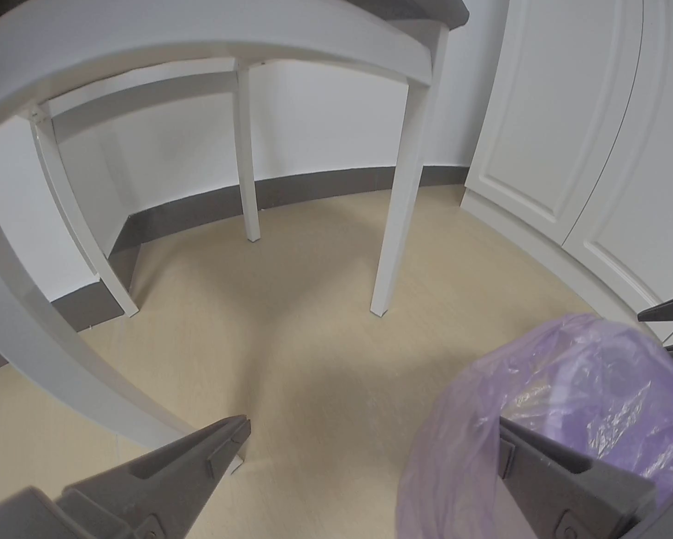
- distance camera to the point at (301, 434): 10 inches
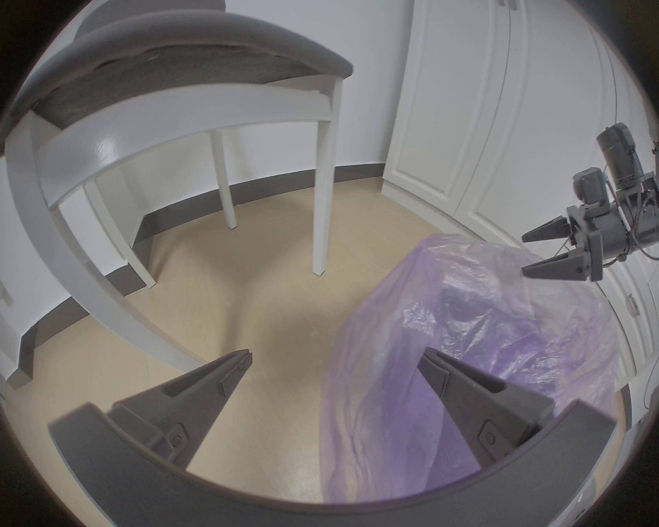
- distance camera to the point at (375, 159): 39 inches
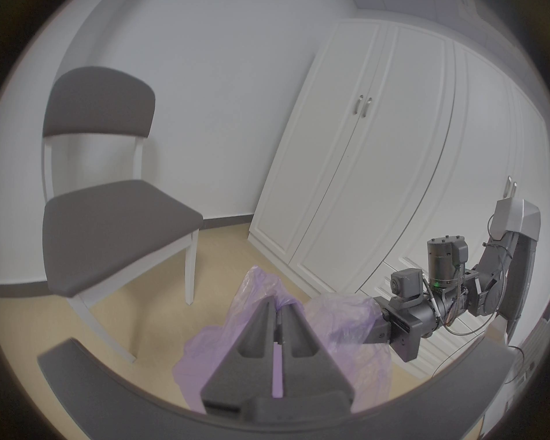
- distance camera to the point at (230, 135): 32 inches
